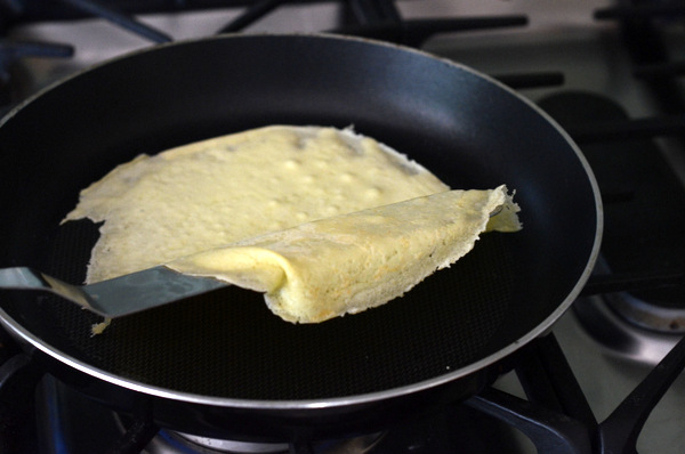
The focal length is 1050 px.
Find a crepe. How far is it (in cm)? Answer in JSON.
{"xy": [287, 218], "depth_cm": 45.9}
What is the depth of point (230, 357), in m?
0.406
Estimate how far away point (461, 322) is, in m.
0.424
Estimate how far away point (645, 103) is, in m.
0.581
